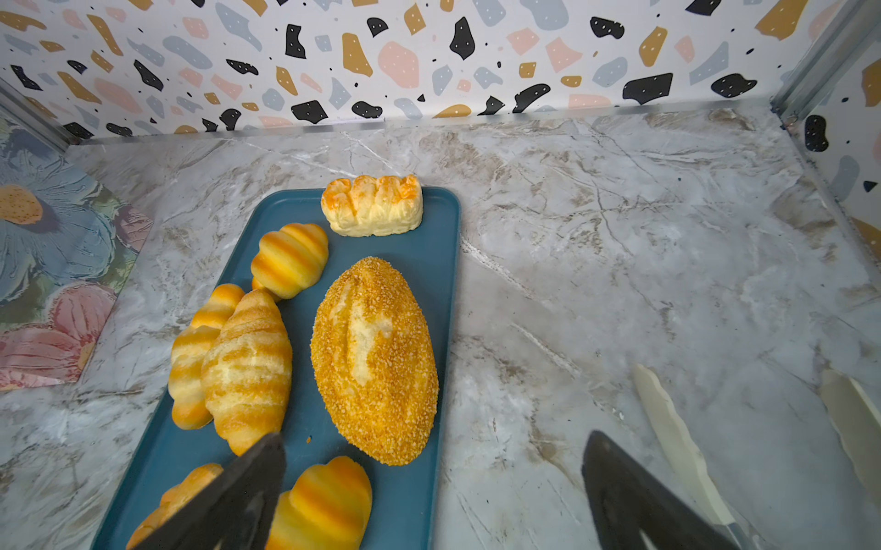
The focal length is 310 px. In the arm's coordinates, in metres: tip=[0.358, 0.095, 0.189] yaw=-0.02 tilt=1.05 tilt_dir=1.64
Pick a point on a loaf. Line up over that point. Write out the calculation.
Loaf: pixel (374, 361)
Where the gripper would land: (471, 472)
Error right in the image ≈ -0.065 m
Error up in the image ≈ 0.065 m
Image right, in the arm's axes = (cos(yaw), sin(yaw)) = (cos(-0.02), sin(-0.02)) = (1.000, -0.020)
Image up, in the arm's axes = (-sin(yaw), cos(yaw)) = (0.020, 1.000)
Move = error right × image right + error up × image up = -0.065 × (1.000, -0.020) + 0.065 × (0.020, 1.000) = (-0.064, 0.066) m
Target = tip + move = (0.358, 0.095) + (-0.064, 0.066) = (0.294, 0.161) m
Length of the move = √((-0.064)² + 0.066²) = 0.092 m
Lined up already (within 0.02 m)? 0.092 ≥ 0.02, so no
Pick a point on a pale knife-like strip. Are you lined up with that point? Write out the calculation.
Pale knife-like strip: pixel (677, 427)
Where the gripper would land: (471, 472)
Error right in the image ≈ 0.138 m
Error up in the image ≈ 0.022 m
Image right, in the arm's axes = (cos(yaw), sin(yaw)) = (cos(-0.02), sin(-0.02)) = (1.000, -0.020)
Image up, in the arm's axes = (-sin(yaw), cos(yaw)) = (0.020, 1.000)
Move = error right × image right + error up × image up = 0.138 × (1.000, -0.020) + 0.022 × (0.020, 1.000) = (0.138, 0.019) m
Target = tip + move = (0.358, 0.095) + (0.138, 0.019) = (0.496, 0.114) m
Length of the move = √(0.138² + 0.019²) = 0.139 m
Lined up (within 0.02 m)? 0.139 ≥ 0.02, so no
